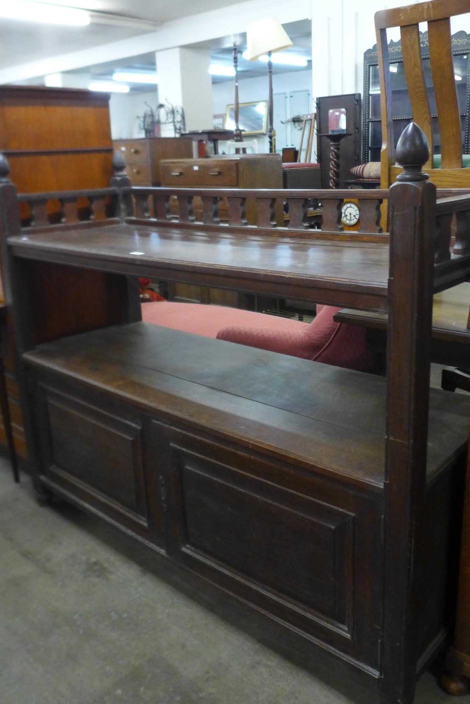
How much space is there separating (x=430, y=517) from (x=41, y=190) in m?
1.93

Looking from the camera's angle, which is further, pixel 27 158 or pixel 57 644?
pixel 27 158

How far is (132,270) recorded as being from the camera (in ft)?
5.46

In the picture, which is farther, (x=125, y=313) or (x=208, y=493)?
(x=125, y=313)

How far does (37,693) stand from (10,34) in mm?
8703

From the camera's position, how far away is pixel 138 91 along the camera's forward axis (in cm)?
1616

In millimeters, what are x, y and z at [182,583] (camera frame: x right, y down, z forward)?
(-167, 734, 1958)

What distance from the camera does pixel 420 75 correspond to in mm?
2069

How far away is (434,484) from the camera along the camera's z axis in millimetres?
1299

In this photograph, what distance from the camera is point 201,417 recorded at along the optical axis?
162 centimetres

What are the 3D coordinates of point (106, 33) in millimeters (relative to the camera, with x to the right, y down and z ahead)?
(-1707, -4230, 8058)

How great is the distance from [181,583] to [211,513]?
430 millimetres

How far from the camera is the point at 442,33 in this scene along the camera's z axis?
1.92 m

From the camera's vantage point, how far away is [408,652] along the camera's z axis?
51.3 inches

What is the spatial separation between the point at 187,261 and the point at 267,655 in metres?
1.07

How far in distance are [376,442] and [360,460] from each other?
0.34ft

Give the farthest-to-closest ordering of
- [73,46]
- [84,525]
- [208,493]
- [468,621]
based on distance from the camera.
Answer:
1. [73,46]
2. [84,525]
3. [208,493]
4. [468,621]

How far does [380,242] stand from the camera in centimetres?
173

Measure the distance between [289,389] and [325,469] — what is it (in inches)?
20.1

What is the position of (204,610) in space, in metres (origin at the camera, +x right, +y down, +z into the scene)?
(-0.09, 0.77, 1.84)

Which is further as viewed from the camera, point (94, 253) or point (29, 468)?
point (29, 468)

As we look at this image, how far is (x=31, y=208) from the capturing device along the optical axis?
2353 millimetres

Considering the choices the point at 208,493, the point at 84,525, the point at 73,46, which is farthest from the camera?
the point at 73,46
